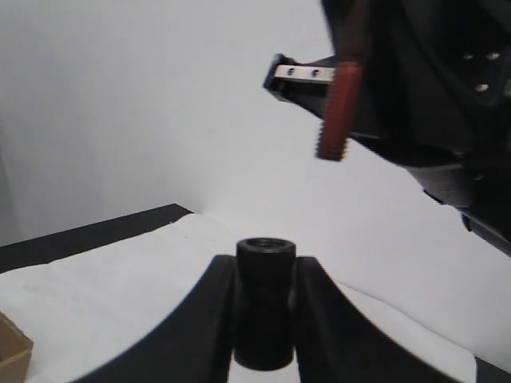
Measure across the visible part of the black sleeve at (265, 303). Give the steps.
Real size ≈ 1.3 cm
Opposite edges: (242, 303), (292, 304)
Size in pixels = √((292 − 242)² + (304 − 303)²) = 50 px
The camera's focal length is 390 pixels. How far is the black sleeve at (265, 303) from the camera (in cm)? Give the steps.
Depth = focal length × real size / size in pixels = 390 × 1.3 / 50 = 10.1 cm
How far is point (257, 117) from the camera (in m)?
0.747
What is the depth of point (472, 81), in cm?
14.3
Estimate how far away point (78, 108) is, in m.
0.982
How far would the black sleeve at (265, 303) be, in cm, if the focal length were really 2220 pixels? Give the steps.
Depth = focal length × real size / size in pixels = 2220 × 1.3 / 50 = 57.7 cm
